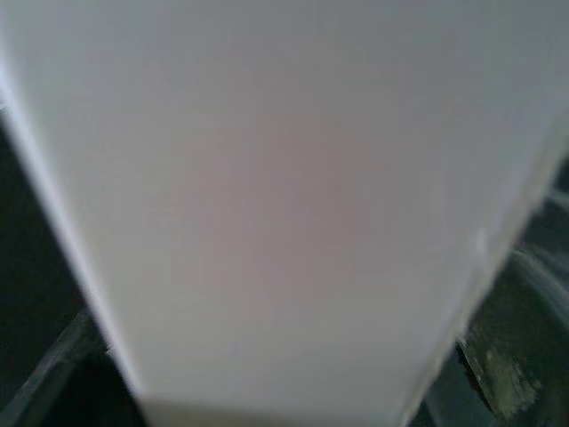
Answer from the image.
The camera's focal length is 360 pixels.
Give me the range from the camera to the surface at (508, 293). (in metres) 0.061 m
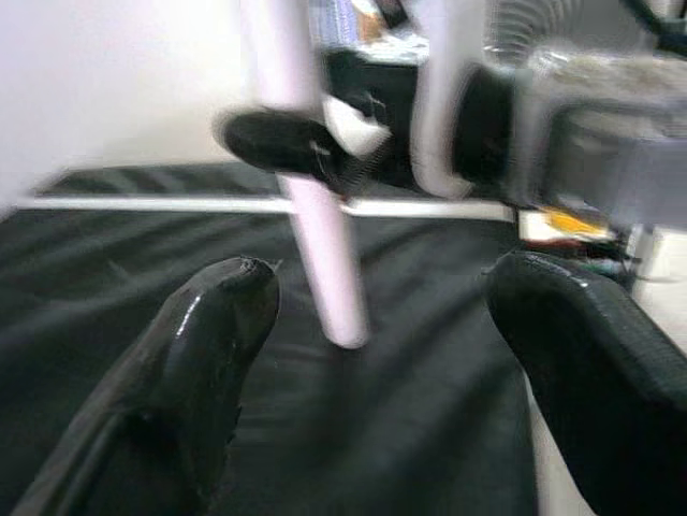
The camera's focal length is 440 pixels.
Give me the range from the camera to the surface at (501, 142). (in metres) 0.159 m
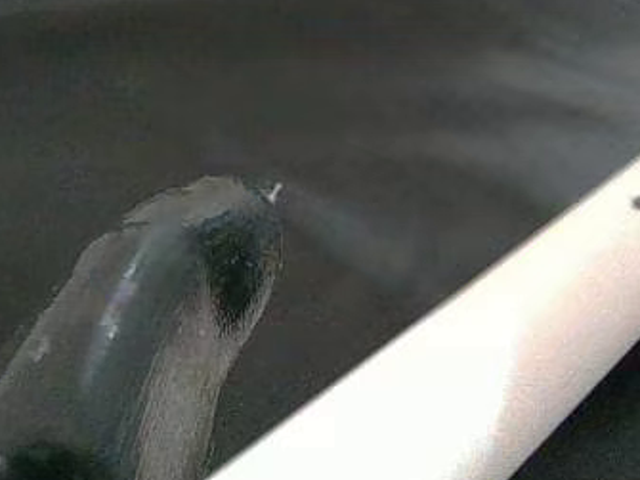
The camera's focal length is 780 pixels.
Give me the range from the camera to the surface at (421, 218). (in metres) 0.223 m
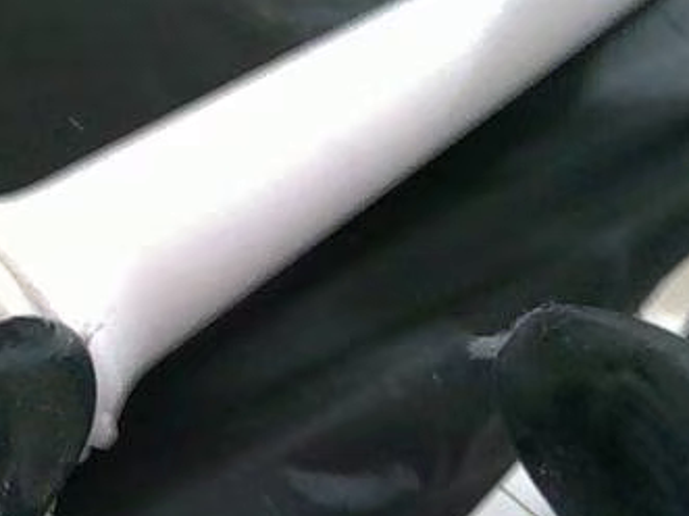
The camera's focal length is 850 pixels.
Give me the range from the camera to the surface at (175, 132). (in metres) 0.157 m
